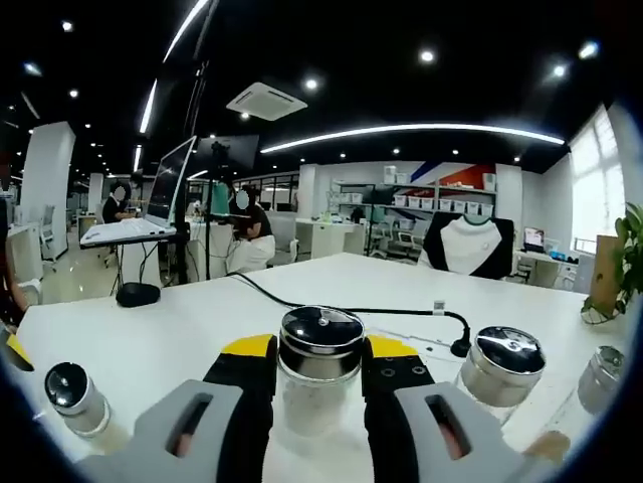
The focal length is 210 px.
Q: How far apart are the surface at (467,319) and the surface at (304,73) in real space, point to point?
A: 319cm.
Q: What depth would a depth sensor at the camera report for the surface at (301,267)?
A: 69cm.
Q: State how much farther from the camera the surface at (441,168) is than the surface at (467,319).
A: 397cm.
